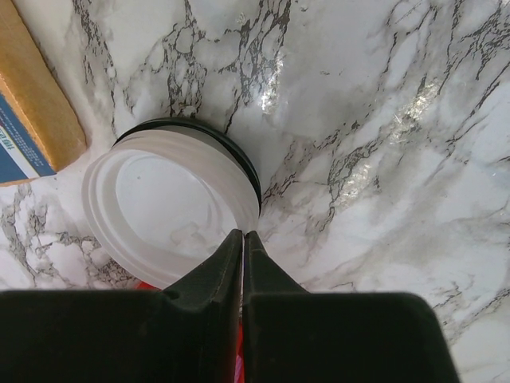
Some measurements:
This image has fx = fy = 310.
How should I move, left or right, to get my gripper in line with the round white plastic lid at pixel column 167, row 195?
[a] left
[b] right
[a] left

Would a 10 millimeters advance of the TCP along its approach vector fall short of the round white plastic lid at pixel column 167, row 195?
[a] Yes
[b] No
[a] Yes

